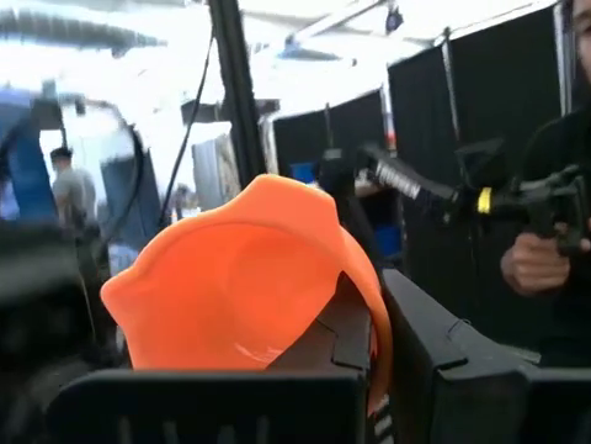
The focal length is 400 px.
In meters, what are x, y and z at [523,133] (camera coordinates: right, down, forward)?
(1.071, -0.414, 1.766)

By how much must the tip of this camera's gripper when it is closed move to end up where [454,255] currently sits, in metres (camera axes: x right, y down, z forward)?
(0.886, 0.173, 2.077)

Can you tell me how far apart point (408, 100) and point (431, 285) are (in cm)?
112.2

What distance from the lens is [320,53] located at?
3.956 m

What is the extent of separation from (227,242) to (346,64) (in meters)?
4.149

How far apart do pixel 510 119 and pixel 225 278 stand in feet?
6.719

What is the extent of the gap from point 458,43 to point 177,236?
7.263 ft

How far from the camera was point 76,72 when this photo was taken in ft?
12.710

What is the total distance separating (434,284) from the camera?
2.373 meters

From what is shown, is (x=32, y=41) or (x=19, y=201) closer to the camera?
(x=19, y=201)

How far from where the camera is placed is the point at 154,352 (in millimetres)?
110

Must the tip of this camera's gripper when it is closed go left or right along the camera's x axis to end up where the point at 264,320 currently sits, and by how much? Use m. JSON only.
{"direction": "left", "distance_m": 0.031}

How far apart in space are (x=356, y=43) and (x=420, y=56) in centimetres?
187.7

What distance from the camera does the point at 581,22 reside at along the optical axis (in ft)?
1.498

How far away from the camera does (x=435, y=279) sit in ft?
7.724

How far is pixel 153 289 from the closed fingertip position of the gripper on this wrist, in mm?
60

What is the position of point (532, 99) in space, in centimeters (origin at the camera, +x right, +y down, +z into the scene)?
(107.5, -55.8, 170.3)

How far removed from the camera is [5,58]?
3.605 metres

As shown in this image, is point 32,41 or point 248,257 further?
point 32,41

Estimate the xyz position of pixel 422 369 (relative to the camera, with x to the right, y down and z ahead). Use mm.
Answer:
(21, 24, 63)

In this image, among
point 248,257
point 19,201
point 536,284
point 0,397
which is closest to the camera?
point 248,257

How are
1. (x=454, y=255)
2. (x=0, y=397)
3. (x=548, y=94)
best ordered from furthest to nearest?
(x=454, y=255)
(x=548, y=94)
(x=0, y=397)

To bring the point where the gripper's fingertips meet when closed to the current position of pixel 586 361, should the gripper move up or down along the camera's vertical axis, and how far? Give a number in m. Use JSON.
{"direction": "down", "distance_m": 0.201}

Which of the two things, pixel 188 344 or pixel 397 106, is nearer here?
pixel 188 344

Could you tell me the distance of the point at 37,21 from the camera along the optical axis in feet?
11.657

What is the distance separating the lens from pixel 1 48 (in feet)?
11.716

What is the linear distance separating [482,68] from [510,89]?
184 millimetres
